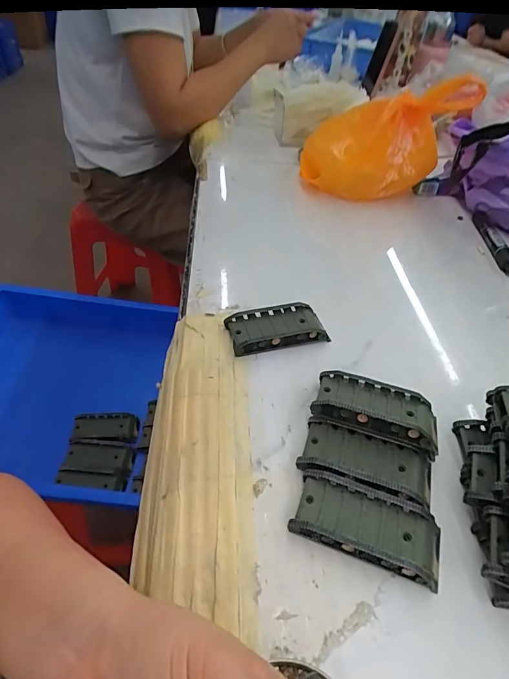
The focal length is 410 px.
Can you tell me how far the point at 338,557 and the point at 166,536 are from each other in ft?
0.37

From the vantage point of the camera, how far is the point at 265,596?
0.25 metres

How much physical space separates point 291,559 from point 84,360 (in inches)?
25.66

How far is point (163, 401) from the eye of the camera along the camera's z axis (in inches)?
13.62

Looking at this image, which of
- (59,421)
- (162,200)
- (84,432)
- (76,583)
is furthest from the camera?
(162,200)

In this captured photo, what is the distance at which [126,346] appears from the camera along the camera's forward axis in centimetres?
79.8

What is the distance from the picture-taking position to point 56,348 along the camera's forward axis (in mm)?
766

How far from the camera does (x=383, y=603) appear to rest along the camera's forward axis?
24.9 centimetres

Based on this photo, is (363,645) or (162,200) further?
(162,200)

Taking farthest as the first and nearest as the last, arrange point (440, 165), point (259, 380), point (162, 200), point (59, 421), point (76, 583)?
point (162, 200) → point (59, 421) → point (440, 165) → point (259, 380) → point (76, 583)

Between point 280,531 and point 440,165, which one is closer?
point 280,531

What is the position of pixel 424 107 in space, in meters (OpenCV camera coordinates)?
(0.232, -0.316, 0.553)

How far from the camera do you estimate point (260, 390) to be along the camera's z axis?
1.165 ft

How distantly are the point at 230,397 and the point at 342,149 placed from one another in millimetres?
430

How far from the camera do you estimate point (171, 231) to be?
3.106 feet

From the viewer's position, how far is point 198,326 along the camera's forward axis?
0.40 metres

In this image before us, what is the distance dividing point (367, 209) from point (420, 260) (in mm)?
119

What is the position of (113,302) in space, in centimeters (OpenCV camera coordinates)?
(-26.1, -6.9, 75.0)

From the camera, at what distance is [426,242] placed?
579mm

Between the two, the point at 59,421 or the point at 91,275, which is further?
the point at 91,275

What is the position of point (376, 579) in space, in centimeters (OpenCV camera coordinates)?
(7.8, 15.2, 25.7)

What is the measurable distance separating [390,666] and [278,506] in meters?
0.11

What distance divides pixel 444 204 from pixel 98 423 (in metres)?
0.64
